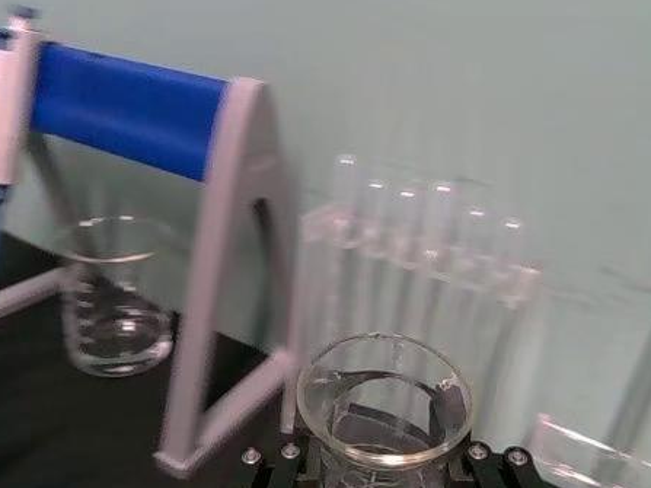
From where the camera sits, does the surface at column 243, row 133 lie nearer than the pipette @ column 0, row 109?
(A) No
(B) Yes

(B) Yes

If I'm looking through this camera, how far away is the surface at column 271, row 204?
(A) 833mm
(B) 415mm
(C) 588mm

(B) 415mm

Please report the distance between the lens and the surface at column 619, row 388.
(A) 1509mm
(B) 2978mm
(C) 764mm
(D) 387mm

(D) 387mm

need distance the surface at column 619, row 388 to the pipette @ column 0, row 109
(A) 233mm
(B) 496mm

(B) 496mm

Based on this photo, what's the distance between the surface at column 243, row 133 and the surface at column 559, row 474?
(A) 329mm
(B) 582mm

(A) 329mm

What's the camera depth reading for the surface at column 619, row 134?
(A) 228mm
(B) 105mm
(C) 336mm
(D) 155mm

(C) 336mm

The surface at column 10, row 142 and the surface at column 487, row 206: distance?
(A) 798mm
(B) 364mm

(B) 364mm

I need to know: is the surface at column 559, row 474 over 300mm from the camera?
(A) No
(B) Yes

(B) Yes

